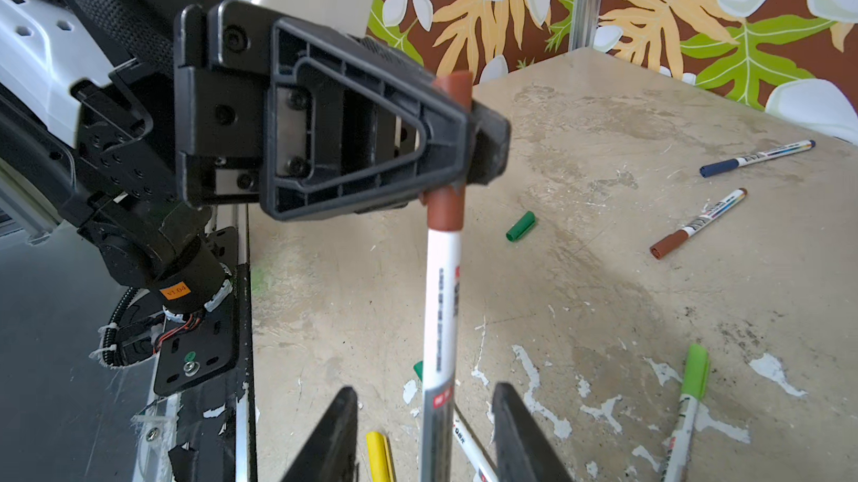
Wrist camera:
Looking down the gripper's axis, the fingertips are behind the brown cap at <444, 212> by 2.6 centimeters.
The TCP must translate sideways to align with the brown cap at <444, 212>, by 0.8 centimeters right.
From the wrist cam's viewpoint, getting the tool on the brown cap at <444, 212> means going up.
